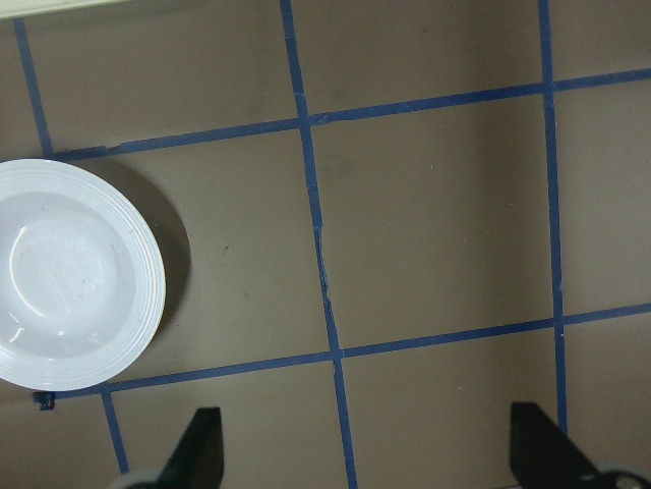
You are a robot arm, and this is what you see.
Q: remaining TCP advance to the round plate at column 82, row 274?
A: 304 mm
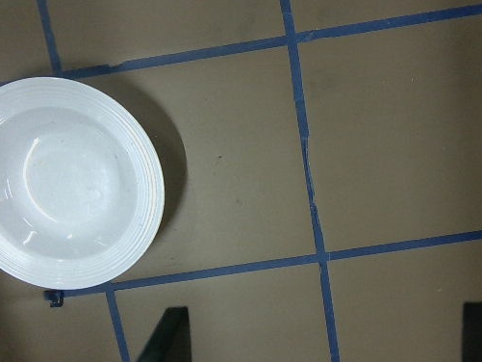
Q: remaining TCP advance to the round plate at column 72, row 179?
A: 318 mm
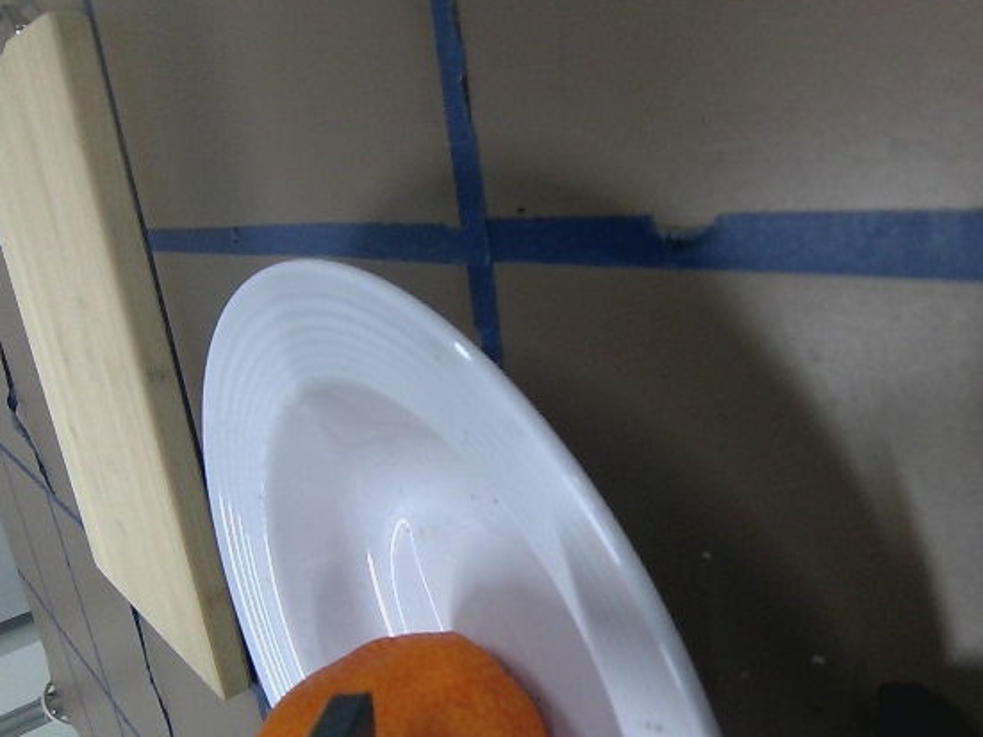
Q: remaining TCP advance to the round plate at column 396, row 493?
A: 75 mm
